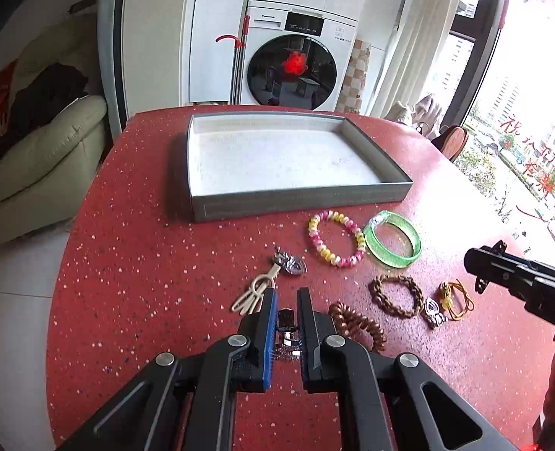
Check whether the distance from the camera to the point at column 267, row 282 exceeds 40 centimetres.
No
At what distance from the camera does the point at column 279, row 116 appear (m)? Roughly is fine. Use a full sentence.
From the viewpoint of this photo, the point at column 279, row 116 is 0.39 metres away.
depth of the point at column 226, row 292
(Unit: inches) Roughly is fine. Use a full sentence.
The range from the camera to the point at column 226, row 292 is 8 inches.
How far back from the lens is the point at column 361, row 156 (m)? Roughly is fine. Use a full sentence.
From the lens, the point at column 361, row 156 is about 0.38 metres away.
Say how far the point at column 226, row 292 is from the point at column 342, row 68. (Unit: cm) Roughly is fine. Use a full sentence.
As the crow flies, the point at column 226, row 292 to the point at column 342, row 68 is 139 centimetres.
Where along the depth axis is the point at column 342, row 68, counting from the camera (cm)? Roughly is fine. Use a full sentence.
The camera sees the point at column 342, row 68 at a depth of 110 centimetres.
